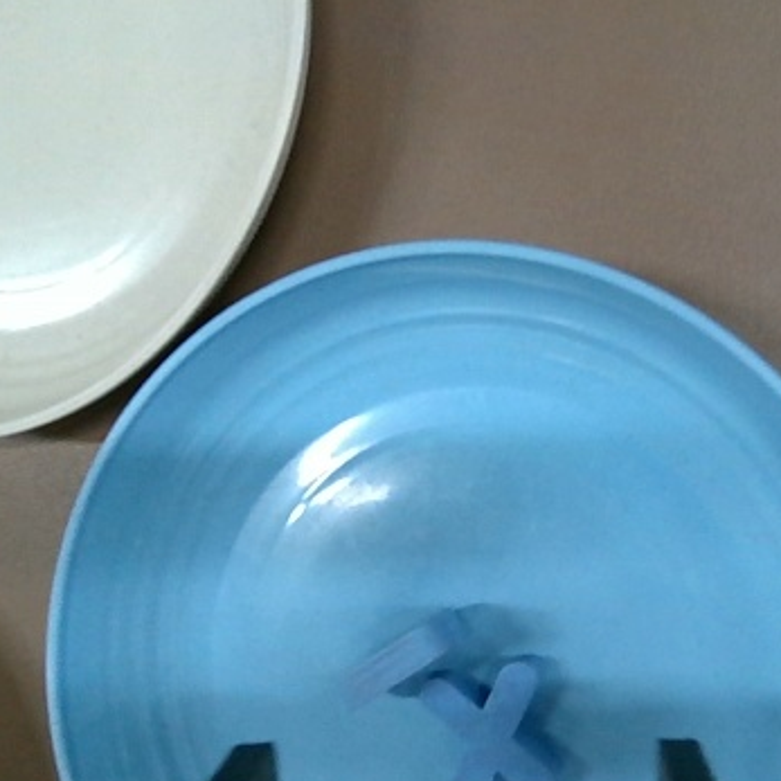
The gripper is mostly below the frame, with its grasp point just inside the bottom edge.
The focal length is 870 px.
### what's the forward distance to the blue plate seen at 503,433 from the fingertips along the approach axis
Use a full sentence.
Depth-wise, along the approach, the blue plate seen at 503,433 lies in front of the fingers by 4.9 cm.

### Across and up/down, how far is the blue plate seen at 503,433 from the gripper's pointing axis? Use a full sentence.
The alignment correction needed for the blue plate seen at 503,433 in the end effector's frame is 0.6 cm right and 5.9 cm up.

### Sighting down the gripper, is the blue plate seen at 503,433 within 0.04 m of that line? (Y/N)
N

